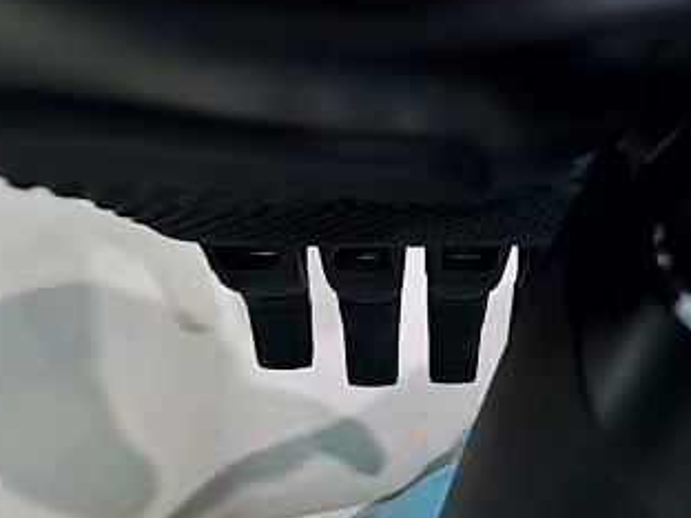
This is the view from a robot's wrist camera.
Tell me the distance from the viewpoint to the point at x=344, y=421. 231 mm
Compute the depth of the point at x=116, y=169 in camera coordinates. 65 mm
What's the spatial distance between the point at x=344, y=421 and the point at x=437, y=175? 177 mm
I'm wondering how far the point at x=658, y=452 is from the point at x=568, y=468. 9 mm
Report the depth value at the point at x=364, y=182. 67 mm
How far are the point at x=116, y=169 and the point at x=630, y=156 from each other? 47 mm
